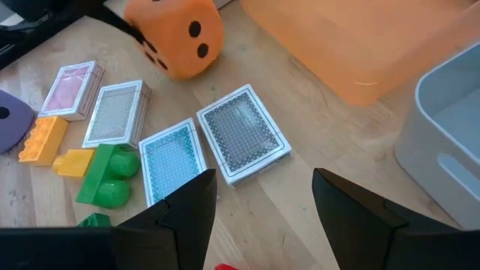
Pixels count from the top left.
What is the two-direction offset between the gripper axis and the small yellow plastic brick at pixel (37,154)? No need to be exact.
left by 10 inches, down by 3 inches

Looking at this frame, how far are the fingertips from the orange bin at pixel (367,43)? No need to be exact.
9 inches

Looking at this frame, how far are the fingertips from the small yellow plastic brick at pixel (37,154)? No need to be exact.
13 inches

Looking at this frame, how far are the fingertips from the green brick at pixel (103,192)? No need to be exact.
8 inches

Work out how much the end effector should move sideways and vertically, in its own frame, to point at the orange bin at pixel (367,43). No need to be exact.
right by 5 inches, up by 2 inches

